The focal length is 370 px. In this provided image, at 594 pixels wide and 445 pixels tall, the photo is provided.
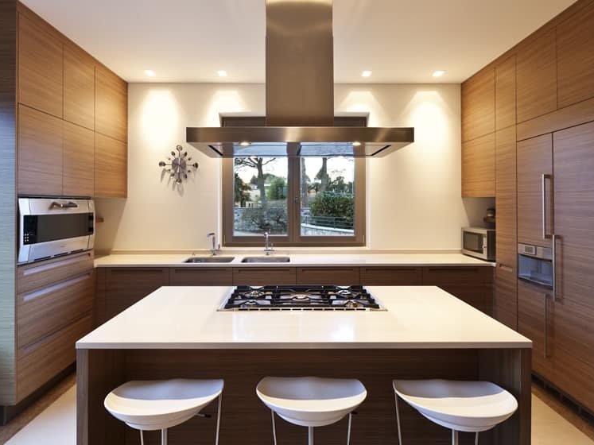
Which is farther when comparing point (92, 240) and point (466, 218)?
point (466, 218)

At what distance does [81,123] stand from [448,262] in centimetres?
350

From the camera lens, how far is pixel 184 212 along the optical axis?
407 cm

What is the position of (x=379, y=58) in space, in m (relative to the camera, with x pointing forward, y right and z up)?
(3.37, 0.75, 1.49)

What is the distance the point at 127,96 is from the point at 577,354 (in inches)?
179

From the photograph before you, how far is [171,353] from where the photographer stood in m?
1.87

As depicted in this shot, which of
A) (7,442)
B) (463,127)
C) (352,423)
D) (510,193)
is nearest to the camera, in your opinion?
(352,423)

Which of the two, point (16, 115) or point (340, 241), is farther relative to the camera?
point (340, 241)

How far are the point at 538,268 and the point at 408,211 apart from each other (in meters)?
1.45

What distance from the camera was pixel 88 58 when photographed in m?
3.30

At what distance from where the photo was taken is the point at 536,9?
253 centimetres

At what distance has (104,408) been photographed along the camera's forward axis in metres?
1.71

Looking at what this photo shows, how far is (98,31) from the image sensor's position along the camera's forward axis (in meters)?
2.89

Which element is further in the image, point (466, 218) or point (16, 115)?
point (466, 218)

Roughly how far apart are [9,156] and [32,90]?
506 mm

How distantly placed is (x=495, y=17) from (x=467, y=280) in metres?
2.19

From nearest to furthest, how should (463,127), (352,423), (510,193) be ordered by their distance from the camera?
(352,423)
(510,193)
(463,127)

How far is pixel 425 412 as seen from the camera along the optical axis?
1382 mm

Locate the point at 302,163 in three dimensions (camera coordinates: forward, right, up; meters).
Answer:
(4.19, 0.06, 0.67)

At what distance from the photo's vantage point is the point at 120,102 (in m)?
3.87

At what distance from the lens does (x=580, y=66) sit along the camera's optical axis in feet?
7.85

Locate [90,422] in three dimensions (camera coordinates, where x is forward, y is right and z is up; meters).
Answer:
(1.55, -0.85, -0.82)

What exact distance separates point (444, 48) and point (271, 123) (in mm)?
2109
